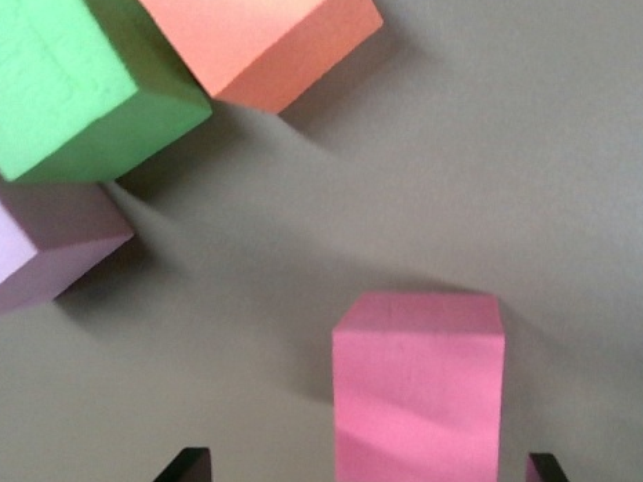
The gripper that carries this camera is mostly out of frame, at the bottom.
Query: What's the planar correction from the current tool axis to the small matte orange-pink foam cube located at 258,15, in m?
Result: 0.035 m left, 0.143 m up
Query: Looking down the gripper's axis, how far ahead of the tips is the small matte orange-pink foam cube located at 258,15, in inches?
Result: 0.5 in
